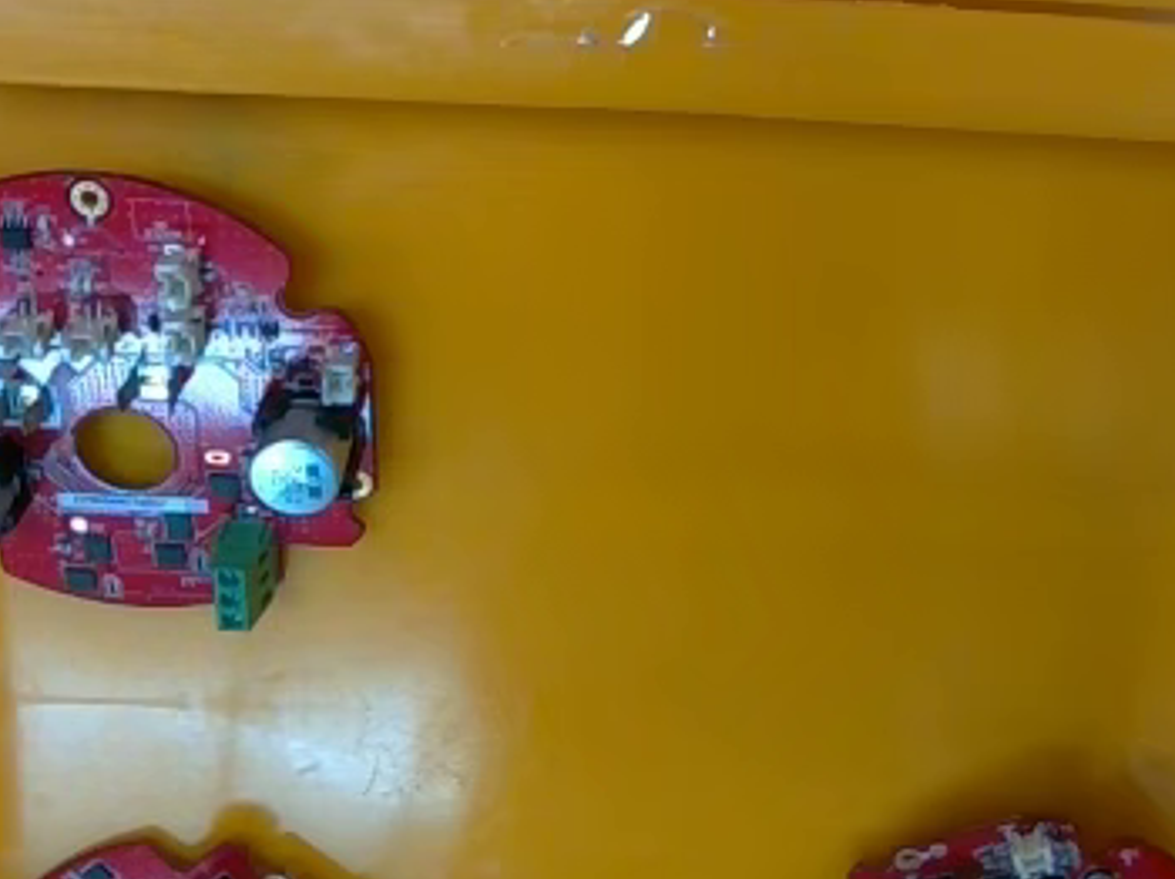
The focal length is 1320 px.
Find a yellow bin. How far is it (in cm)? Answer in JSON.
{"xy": [861, 105], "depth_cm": 16.7}
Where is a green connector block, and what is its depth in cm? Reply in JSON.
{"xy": [243, 561], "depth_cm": 24.1}
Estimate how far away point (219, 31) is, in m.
0.160
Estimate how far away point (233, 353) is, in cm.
23.1
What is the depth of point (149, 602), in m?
0.258
